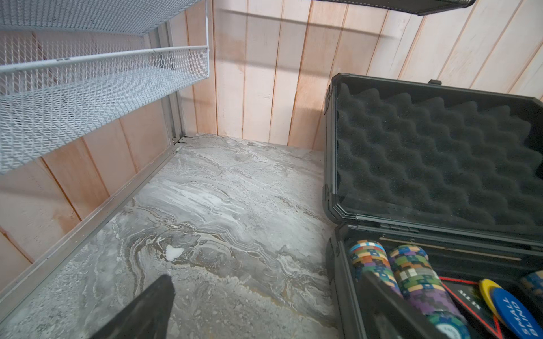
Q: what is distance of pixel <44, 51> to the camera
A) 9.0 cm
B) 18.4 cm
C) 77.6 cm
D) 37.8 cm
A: B
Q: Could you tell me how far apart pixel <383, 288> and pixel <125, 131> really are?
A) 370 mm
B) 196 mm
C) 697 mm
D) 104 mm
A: A
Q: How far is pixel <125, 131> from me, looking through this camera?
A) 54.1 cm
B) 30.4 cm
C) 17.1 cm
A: B
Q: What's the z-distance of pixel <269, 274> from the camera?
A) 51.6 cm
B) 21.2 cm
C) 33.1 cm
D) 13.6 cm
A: B
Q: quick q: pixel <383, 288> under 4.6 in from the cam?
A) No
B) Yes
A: B
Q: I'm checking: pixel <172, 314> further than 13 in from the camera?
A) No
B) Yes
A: A
